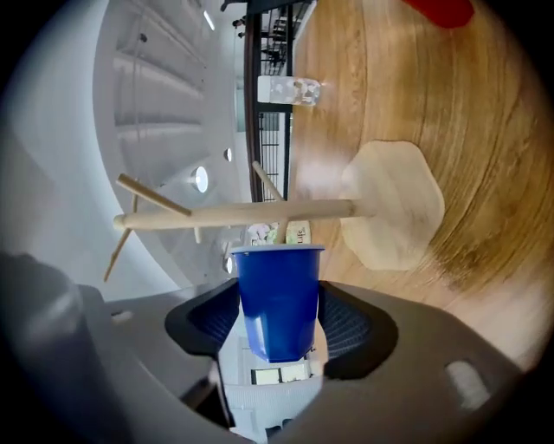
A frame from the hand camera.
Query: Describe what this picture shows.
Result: A gripper holds a blue cup in front of a wooden stand with pegs, with a clear container and part of a red object also on the wooden surface.
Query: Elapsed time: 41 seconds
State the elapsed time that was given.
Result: The elapsed time is 41 seconds.
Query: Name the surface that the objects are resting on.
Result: The objects are resting on a brown wood-grain surface.
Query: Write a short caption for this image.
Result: A robotic gripper holds a cup near a wooden peg stand.
Query: At what distance from the camera does the blue cup at (277,296) appear?
Result: From the lens, the blue cup at (277,296) is about 0.06 meters away.
